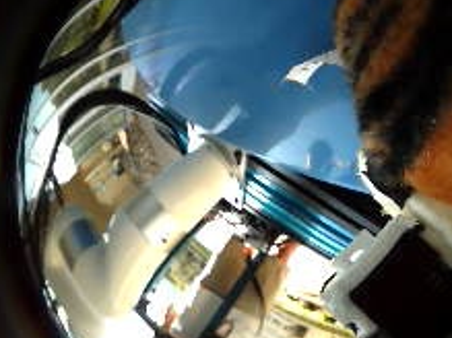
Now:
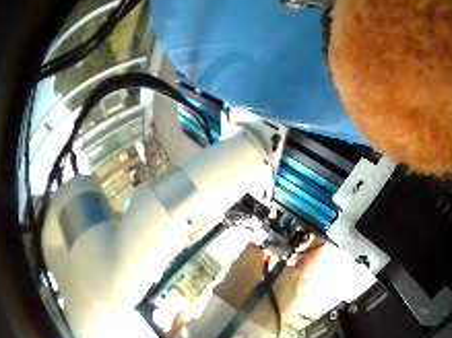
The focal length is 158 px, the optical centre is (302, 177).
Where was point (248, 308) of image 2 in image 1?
[234, 297]
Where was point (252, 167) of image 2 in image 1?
[218, 185]
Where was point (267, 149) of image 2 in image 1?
[231, 162]
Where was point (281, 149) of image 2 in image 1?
[245, 162]
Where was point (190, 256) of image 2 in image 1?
[178, 247]
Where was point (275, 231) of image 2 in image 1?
[253, 227]
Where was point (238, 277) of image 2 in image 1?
[222, 269]
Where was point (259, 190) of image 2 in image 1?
[231, 196]
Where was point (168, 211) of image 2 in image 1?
[145, 233]
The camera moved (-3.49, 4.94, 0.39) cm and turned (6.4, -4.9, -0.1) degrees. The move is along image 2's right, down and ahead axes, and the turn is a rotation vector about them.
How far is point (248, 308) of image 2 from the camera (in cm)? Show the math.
Match in image 1: (234, 297)
Lens distortion: too large to triangulate
Estimated depth ~ 45.5 cm
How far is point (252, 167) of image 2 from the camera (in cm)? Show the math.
Match in image 1: (218, 185)
Lens distortion: too large to triangulate
Estimated depth ~ 23.2 cm
